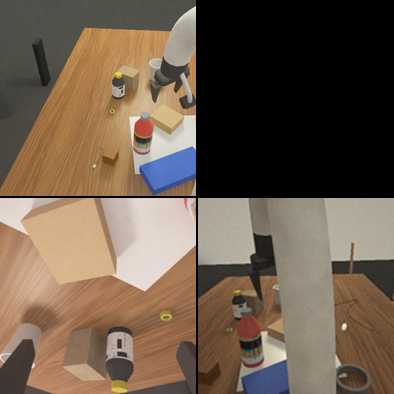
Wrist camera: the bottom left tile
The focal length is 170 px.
- how far ahead along the gripper direction is the cup located at x=20, y=334
Use centimetres. Roughly is fine.
= 22
- If the end effector travels 47 cm straight along where it's pointed, does it stop short of the nut located at x=165, y=315?
= No
- How far am I from the box located at x=73, y=239, measured at the fingertips? Use centimetres. Roughly is fine.
= 15
- Please say if the bottle located at x=119, y=357 is on the left or right of the tool.
= right
- remaining TCP advance to the bottle located at x=119, y=357? Use centimetres. Roughly is fine.
= 16
